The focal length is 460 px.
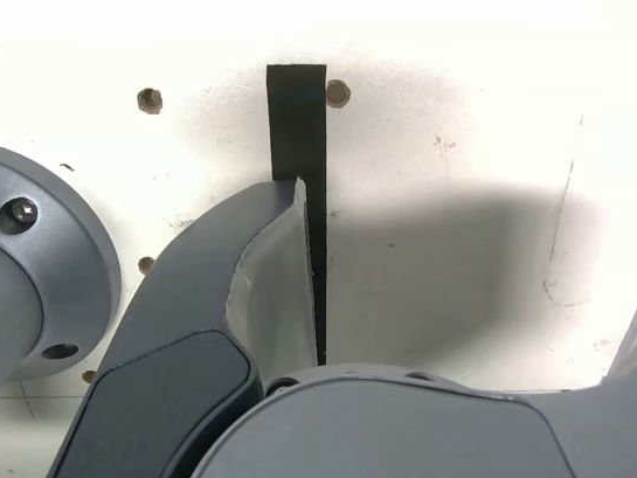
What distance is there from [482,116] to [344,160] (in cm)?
5.0

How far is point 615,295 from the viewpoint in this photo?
20.0cm

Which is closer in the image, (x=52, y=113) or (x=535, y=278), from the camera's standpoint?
(x=52, y=113)

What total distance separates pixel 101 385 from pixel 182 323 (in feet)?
0.05

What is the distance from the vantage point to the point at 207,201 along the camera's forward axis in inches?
6.69

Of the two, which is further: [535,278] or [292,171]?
[535,278]

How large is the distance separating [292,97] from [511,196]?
0.09 m

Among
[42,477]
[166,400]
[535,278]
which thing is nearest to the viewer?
[166,400]

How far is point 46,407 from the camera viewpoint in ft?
0.71

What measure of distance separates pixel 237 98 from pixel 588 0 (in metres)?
0.12

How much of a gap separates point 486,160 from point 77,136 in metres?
0.15

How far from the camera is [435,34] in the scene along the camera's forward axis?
14.7 centimetres

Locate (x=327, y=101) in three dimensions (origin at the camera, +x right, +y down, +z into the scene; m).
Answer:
(0.003, -0.047, 0.155)

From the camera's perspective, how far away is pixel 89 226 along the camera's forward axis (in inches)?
6.51

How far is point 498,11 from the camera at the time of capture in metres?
0.14

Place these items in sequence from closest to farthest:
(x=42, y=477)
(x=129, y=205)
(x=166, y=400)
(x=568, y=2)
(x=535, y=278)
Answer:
(x=166, y=400) → (x=568, y=2) → (x=129, y=205) → (x=535, y=278) → (x=42, y=477)

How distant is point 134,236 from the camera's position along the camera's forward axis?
0.575ft

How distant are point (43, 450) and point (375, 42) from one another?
0.819 ft

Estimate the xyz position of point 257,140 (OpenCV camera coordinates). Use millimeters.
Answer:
(-22, -35, 160)

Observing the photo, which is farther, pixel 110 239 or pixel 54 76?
pixel 110 239

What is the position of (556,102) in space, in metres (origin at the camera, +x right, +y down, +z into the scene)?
(0.083, -0.048, 0.160)

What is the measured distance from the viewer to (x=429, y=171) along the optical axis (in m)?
0.17

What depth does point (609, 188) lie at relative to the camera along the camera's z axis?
0.579ft
